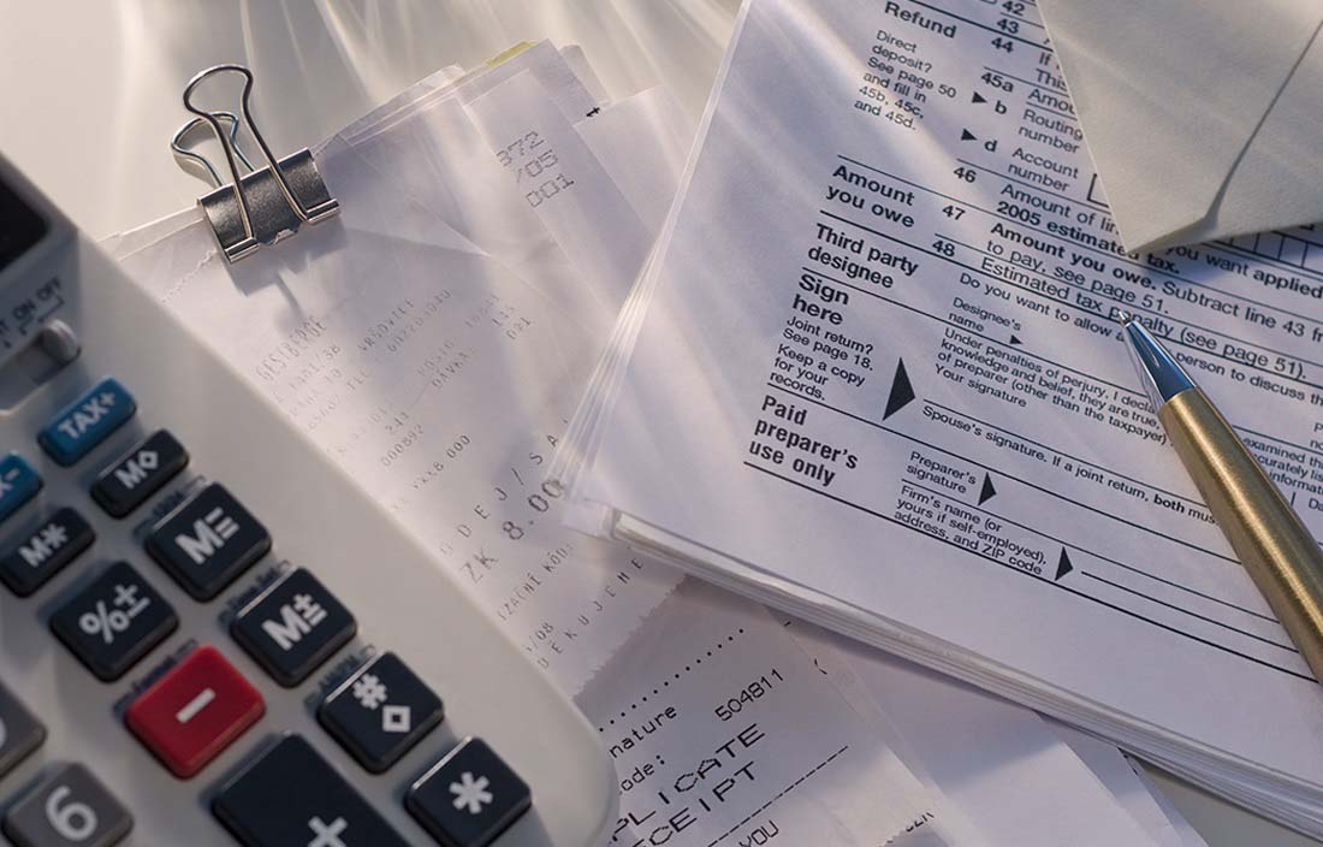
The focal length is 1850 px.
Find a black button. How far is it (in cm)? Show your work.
Location: (114, 622)
Endpoints: (67, 646), (160, 596)
Apparent span = sqrt((160 - 67)**2 + (646 - 596)**2) = 106 px
Physical span ~ 1.4 cm
Distance = focal length * physical span / apparent span = 1850 * 1.4 / 106 = 24.4 cm
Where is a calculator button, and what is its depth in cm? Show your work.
Location: (195, 711)
Endpoints: (146, 745), (242, 677)
Apparent span = sqrt((242 - 146)**2 + (745 - 677)**2) = 118 px
Physical span ~ 1.6 cm
Distance = focal length * physical span / apparent span = 1850 * 1.6 / 118 = 25.1 cm
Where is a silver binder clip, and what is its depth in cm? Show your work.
Location: (260, 188)
Endpoints: (196, 76), (286, 236)
Apparent span = sqrt((286 - 196)**2 + (236 - 76)**2) = 184 px
Physical span ~ 3.2 cm
Distance = focal length * physical span / apparent span = 1850 * 3.2 / 184 = 32.2 cm
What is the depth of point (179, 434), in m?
0.26
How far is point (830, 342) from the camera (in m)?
0.32
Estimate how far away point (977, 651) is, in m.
0.31
